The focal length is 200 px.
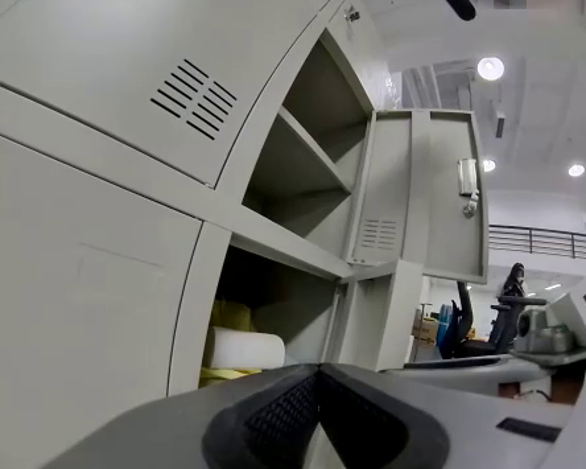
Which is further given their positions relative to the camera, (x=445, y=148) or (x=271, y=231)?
(x=445, y=148)

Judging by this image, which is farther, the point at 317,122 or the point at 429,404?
the point at 317,122

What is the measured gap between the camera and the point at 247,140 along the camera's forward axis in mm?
207

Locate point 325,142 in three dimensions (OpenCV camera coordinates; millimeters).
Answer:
(100, -304, 626)

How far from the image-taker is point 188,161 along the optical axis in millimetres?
163

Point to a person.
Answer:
[511,286]

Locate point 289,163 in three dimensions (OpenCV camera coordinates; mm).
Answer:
(-9, -163, 449)

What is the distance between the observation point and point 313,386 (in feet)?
0.288

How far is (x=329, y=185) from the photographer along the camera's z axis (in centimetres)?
50.0

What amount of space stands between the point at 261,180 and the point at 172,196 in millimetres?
442

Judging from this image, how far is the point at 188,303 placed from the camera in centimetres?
16.0

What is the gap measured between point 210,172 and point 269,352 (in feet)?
0.957

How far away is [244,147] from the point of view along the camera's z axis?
0.205 metres

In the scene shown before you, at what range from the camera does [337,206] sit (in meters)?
0.498

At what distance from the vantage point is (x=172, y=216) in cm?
15.4

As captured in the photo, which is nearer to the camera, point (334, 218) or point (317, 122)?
point (334, 218)

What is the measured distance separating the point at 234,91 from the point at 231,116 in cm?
3.1

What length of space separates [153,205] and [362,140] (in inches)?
21.15
